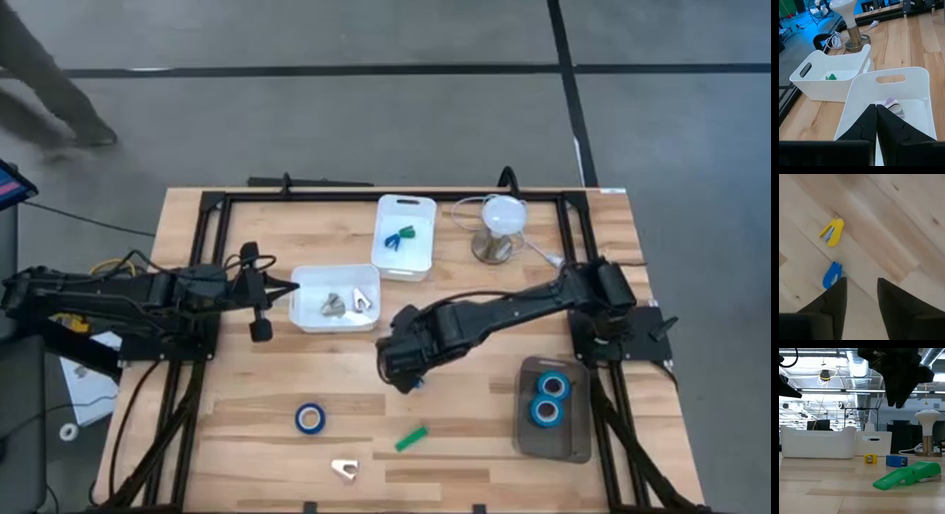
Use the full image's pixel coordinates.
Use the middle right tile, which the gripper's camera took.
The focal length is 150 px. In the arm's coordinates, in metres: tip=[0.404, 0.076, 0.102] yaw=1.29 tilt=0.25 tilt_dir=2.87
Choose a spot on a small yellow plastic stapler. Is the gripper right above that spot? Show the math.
Small yellow plastic stapler: at (832, 232)
Going straight down, the gripper lands at: (856, 262)
Gap right in the image: about -0.033 m
Gap up in the image: about 0.043 m
Image right, in the arm's axes = (cos(yaw), sin(yaw)) = (cos(1.29), sin(1.29)) = (0.277, 0.961)
Image up, in the arm's axes = (-sin(yaw), cos(yaw)) = (-0.961, 0.277)
Move = gap right * image right + gap up * image up = -0.033 * (0.277, 0.961) + 0.043 * (-0.961, 0.277) = (-0.050, -0.020) m
Goal = tip + move = (0.404, 0.076) + (-0.050, -0.020) = (0.354, 0.056) m
Length of the move = sqrt((-0.050)^2 + (-0.020)^2) = 0.054 m
Lined up (within 0.02 m)? 0.054 >= 0.02, so no
